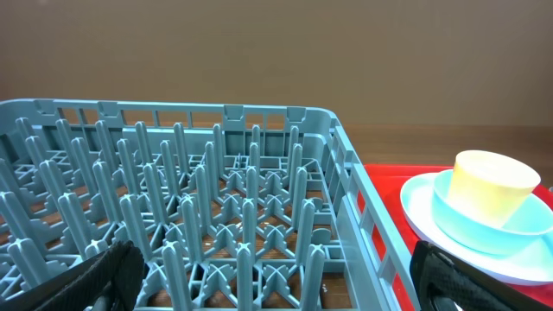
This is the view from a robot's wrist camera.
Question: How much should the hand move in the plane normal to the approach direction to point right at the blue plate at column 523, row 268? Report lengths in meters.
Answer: Right by 0.260 m, down by 0.162 m

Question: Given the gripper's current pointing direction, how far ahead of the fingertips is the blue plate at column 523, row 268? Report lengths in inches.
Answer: 5.5 in

